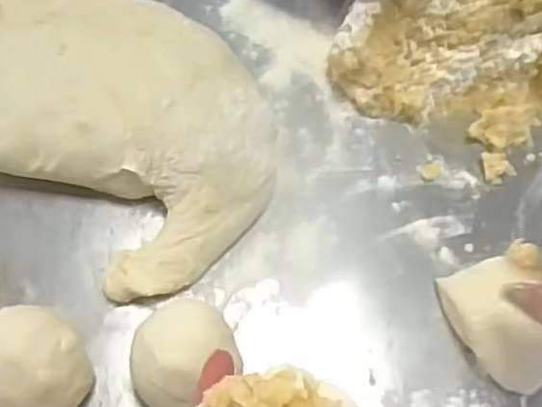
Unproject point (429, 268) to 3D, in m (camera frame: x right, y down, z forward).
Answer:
(0.117, 0.049, 0.561)

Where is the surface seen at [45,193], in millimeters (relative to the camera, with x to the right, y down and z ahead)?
(-177, -8, 556)

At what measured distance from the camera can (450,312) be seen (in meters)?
0.541

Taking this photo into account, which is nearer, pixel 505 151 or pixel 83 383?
pixel 83 383

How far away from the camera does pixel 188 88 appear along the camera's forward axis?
0.549 m

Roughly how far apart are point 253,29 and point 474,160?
21.4cm

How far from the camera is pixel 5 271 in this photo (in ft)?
1.770

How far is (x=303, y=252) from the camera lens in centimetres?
56.3

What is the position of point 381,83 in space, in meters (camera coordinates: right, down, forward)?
(0.086, -0.095, 0.599)

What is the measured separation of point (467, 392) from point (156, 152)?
27.9 centimetres

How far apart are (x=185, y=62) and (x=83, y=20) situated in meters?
0.089

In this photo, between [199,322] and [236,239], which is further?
[236,239]

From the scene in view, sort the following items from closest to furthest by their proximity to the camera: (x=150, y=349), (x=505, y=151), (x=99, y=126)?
(x=150, y=349) → (x=99, y=126) → (x=505, y=151)

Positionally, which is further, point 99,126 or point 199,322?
point 99,126

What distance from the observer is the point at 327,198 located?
581 millimetres

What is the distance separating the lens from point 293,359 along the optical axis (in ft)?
1.717

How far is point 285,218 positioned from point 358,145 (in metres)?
0.086

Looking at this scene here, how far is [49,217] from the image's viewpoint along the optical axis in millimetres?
553

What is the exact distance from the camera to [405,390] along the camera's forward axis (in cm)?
51.9

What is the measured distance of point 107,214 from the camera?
55.7 cm

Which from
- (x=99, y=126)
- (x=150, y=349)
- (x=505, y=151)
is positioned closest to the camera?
(x=150, y=349)

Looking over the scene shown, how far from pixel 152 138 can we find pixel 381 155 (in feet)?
0.614

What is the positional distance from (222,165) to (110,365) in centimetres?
16.7
